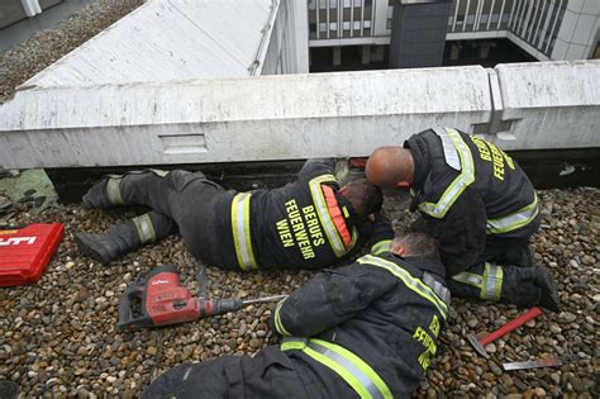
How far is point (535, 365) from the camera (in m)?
2.248
